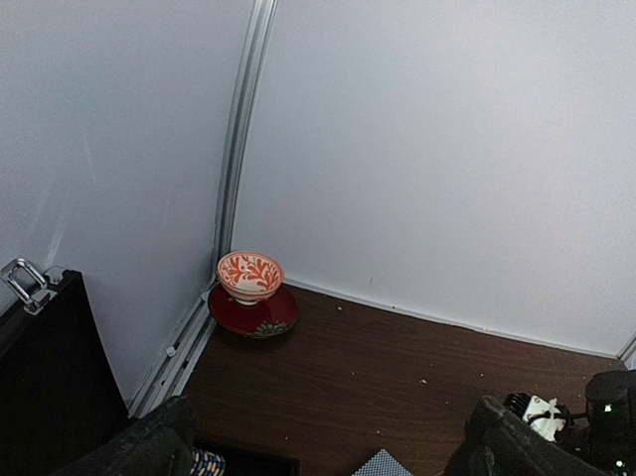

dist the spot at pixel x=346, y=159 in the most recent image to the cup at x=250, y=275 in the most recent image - 10.7in
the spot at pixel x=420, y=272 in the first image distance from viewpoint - 26.0in
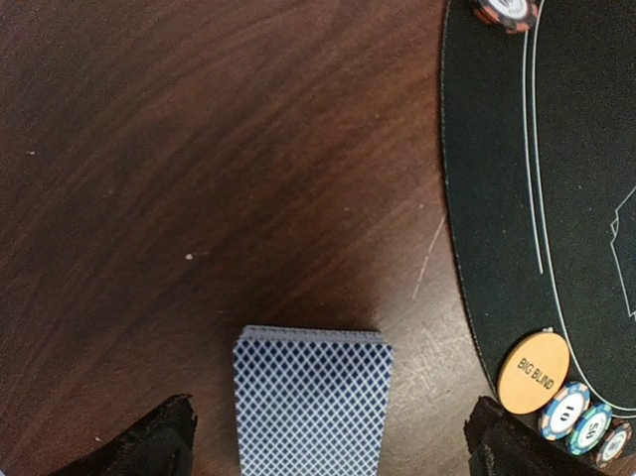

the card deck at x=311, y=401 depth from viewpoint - 5.0in
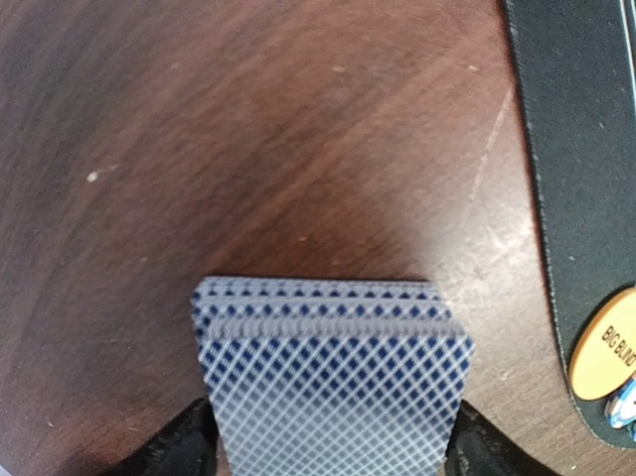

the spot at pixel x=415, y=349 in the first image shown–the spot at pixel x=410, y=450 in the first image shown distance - 8.5in
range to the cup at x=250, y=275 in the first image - 23.8in
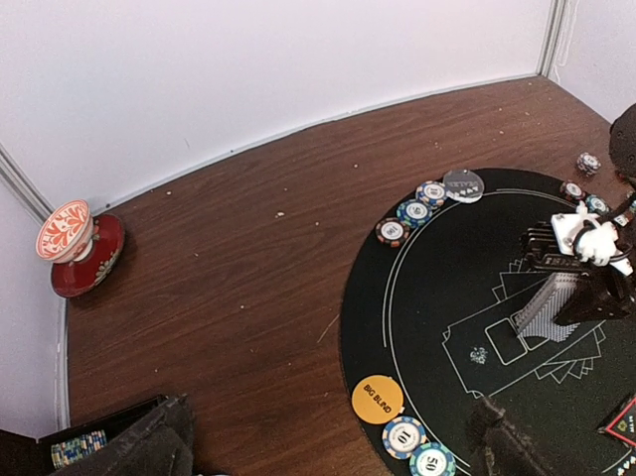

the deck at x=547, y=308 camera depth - 10.6in
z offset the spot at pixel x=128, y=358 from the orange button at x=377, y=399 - 2.1in
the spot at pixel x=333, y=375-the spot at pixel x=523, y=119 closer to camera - the spot at pixel x=333, y=375
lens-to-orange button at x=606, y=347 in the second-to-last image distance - 3.5in
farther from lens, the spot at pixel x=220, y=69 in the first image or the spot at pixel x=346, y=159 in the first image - the spot at pixel x=346, y=159 in the first image
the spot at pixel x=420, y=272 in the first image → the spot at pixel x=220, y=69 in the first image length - 20.5in
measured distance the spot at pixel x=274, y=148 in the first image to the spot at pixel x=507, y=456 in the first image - 22.8in
